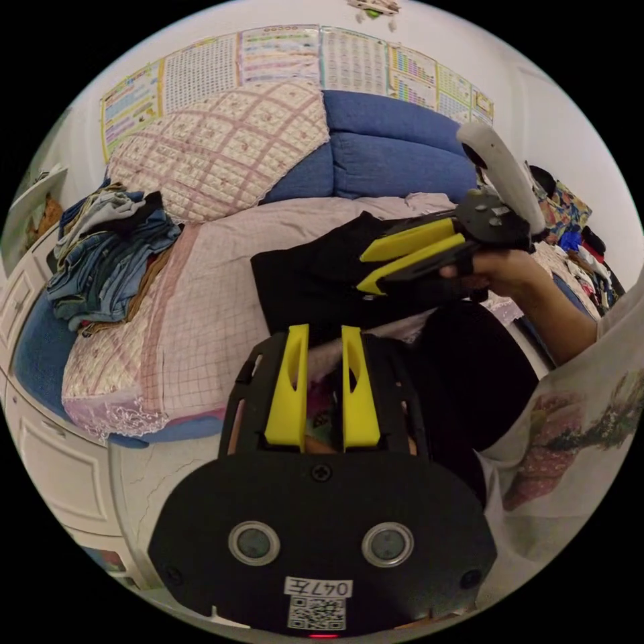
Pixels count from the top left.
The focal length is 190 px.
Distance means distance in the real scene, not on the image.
How far is pixel <181, 219> to pixel <292, 220>?
Answer: ~1.22 m
How far is pixel <255, 219> to pixel <233, 297>?
Answer: ~1.05 m
How far is pixel <335, 304> to pixel <157, 348>?
Answer: ~0.86 m
